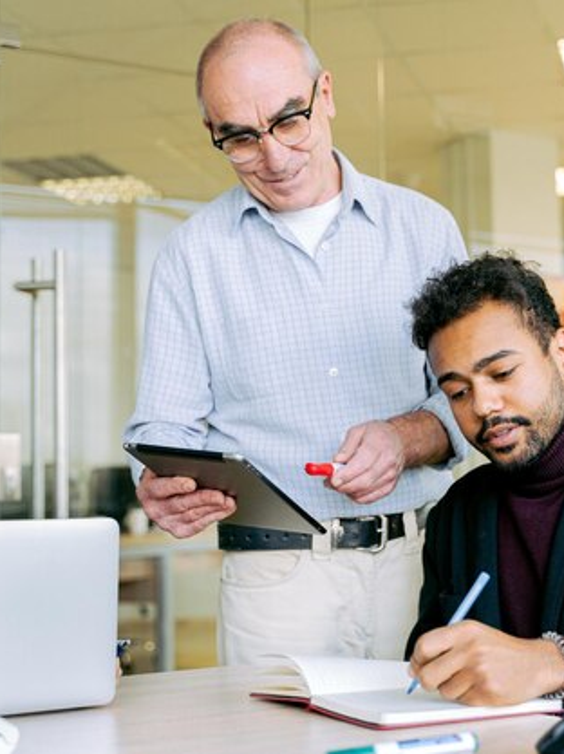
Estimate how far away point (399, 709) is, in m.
1.45
